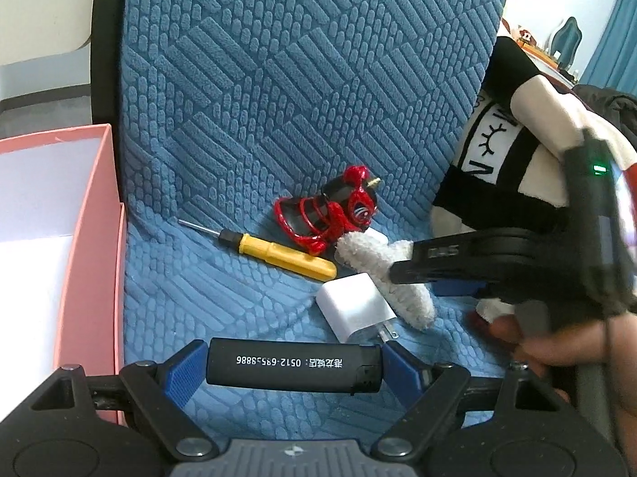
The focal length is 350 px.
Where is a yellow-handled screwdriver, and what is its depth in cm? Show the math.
Pixel: (279, 255)
Endpoints: (179, 223), (336, 274)
Apparent size = √((336 - 179)² + (274 - 223)²) = 165 px
Actual size ≈ 16.4 cm
Depth = focal length · actual size / apparent size = 350 · 16.4 / 165 = 34.8 cm
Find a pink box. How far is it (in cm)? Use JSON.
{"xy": [30, 212], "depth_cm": 25.9}
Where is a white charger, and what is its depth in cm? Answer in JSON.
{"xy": [353, 304], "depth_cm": 28.8}
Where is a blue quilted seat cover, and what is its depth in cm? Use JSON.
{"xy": [257, 89], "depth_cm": 26.7}
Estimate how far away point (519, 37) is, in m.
1.802
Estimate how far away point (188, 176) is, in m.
0.306
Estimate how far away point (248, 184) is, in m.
0.328
